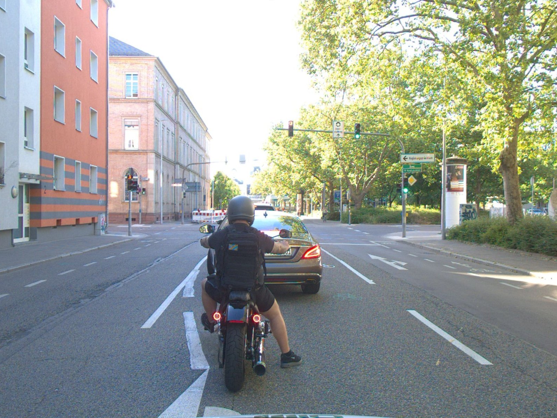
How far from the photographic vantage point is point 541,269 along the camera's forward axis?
14538 mm

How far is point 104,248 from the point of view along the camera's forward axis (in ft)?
72.3

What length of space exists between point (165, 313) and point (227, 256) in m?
3.71

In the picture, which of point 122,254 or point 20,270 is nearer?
point 20,270

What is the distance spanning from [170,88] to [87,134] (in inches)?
1204

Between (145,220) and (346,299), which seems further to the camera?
(145,220)

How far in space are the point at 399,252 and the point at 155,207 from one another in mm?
31703

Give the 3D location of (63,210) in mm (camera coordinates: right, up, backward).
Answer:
(-9248, -65, -24044)

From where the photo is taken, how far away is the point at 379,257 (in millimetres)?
18024

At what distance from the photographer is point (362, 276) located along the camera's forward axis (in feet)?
41.3

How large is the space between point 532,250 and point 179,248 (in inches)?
493

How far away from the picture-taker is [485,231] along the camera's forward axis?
22.9m

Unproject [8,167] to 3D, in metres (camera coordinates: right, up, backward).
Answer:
(-9.08, 1.32, -18.72)

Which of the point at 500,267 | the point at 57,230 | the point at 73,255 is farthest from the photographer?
the point at 57,230

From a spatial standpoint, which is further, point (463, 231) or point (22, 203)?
point (463, 231)

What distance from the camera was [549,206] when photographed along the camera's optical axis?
1851 centimetres

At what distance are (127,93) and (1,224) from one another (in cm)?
3174

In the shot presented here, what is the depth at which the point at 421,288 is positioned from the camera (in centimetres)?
1099

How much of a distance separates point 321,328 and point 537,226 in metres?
13.5

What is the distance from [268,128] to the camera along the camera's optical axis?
247 feet

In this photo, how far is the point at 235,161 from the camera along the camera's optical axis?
5174cm

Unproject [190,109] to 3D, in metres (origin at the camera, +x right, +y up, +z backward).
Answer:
(-11.13, 11.97, -70.62)

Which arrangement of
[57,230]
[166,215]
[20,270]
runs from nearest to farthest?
[20,270]
[57,230]
[166,215]
